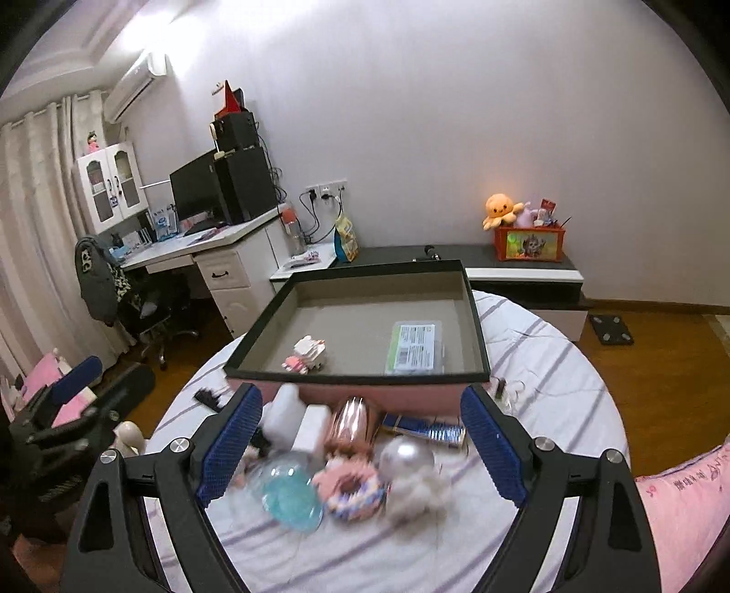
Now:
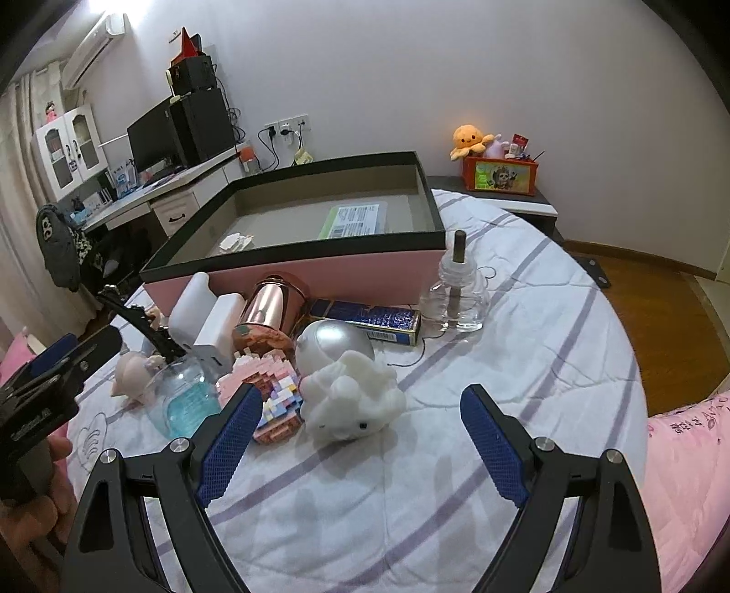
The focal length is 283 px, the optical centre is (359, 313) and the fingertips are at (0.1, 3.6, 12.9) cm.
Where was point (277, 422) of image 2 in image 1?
[366, 508]
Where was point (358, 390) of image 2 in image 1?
[430, 494]
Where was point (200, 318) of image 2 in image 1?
[293, 423]
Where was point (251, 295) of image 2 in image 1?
[337, 410]
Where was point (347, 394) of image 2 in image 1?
[423, 496]
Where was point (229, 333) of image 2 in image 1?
[322, 441]
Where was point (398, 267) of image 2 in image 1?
[453, 395]
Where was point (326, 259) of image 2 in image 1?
[398, 387]
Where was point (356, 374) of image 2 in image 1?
[429, 484]
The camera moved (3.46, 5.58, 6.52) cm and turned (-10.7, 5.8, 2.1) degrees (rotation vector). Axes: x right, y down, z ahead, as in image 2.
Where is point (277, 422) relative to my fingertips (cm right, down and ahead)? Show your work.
Match in image 1: (366, 508)
Lens distortion: too large to triangulate
Depth ≈ 14.0 cm
Right of the camera ≈ -4.5 cm
Down from the camera ≈ 5.9 cm
Offset = (right, down, depth) − fingertips = (-4.5, 5.9, 14.0) − (0.1, 3.6, 12.9) = (-4.6, 2.3, 1.1) cm
If I closed now, would that point be between the fingertips? no
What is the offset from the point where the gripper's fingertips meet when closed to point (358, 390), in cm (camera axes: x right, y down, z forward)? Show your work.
Match in image 1: (430, 494)
Lens distortion: too large to triangulate
Depth ≈ 12.2 cm
Right of the camera = (x − centre x) × depth / focal length = (358 − 359) × 12.2 / 283 = 0.0 cm
Down from the camera = (y − centre y) × depth / focal length = (390 − 313) × 12.2 / 283 = 3.3 cm
Offset = (right, down, depth) − fingertips = (0.0, 3.3, 12.2) − (0.1, 3.6, 12.9) = (-0.1, -0.3, -0.7) cm
If I closed now, would that point be between the fingertips? yes
